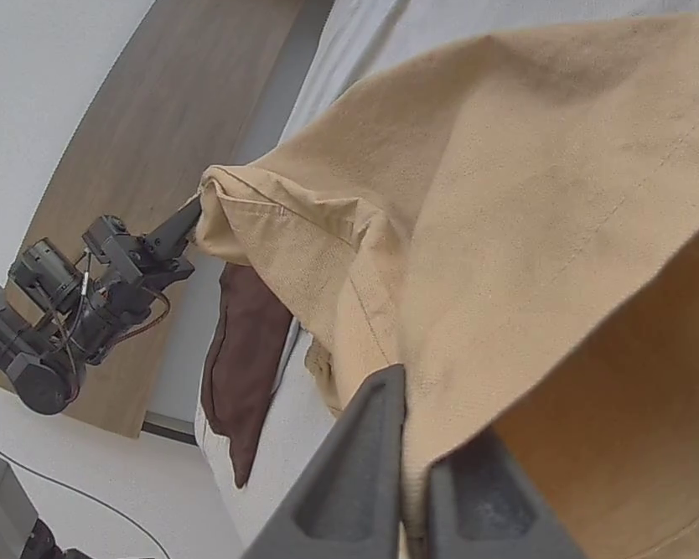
depth of the spot at pixel (489, 23)
Answer in a sentence.
Relative to the camera, the spot at pixel (489, 23) sits at a depth of 0.322 m.

At what distance from the camera does the spot at pixel (149, 27) appear? Answer in a sentence.
The depth of the spot at pixel (149, 27) is 0.998 m.

Guess how far the spot at pixel (198, 80) is from the lens. Answer in a sentence.
The range from the camera to the spot at pixel (198, 80) is 1.045 m.

nearer the camera? the spot at pixel (164, 423) or the spot at pixel (300, 23)
Answer in a sentence.
Of the spot at pixel (300, 23) and the spot at pixel (164, 423), the one nearer the lens is the spot at pixel (164, 423).

From the camera, how far is the spot at pixel (287, 365)? Answer in a sentence.
Relative to the camera, the spot at pixel (287, 365) sits at a depth of 0.548 m.

Camera-to-spot at pixel (63, 444) range? Answer in a sentence.
Judging by eye, the spot at pixel (63, 444) is 0.905 m from the camera.

